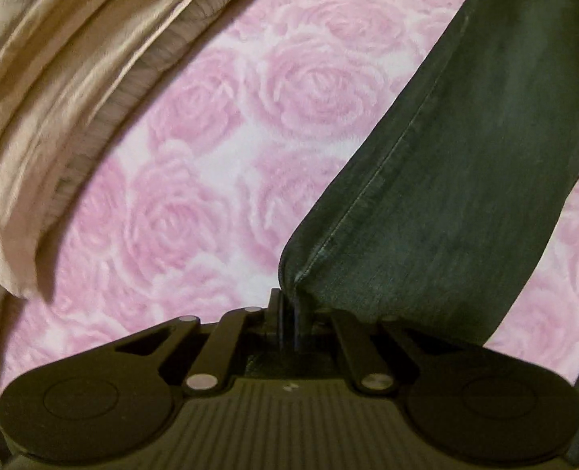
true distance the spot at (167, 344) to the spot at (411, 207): 15.7 centimetres
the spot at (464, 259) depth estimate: 17.5 centimetres
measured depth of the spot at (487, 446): 3.6 centimetres
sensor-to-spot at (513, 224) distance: 17.3 centimetres
